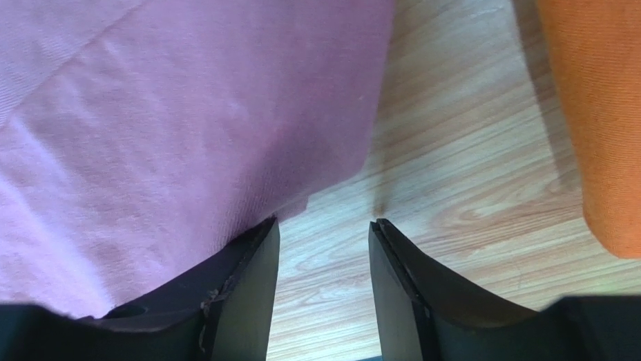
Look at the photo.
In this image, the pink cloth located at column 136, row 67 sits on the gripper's left.
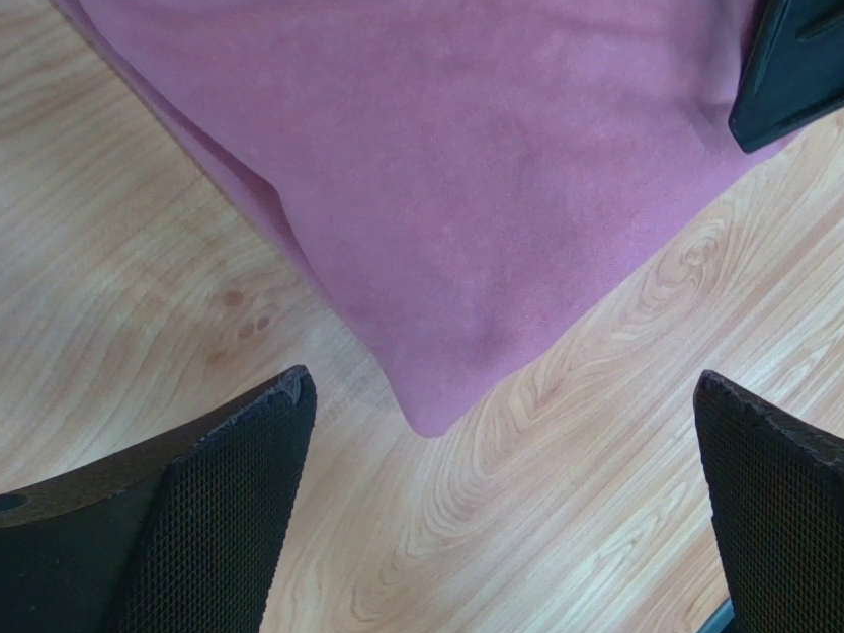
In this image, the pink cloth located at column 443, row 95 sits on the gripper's left.
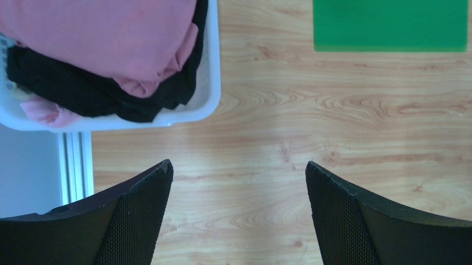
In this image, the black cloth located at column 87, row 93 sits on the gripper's left.
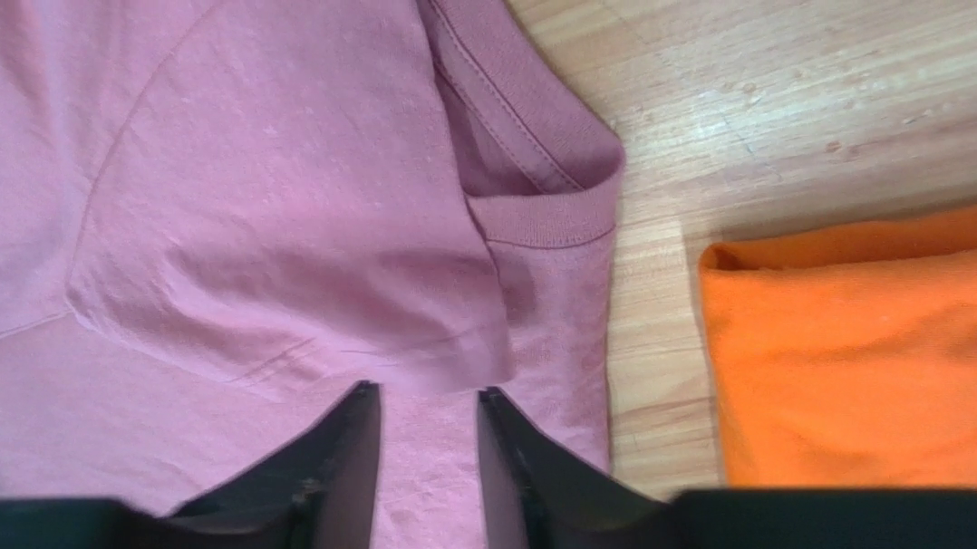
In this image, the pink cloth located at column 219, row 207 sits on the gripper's left.
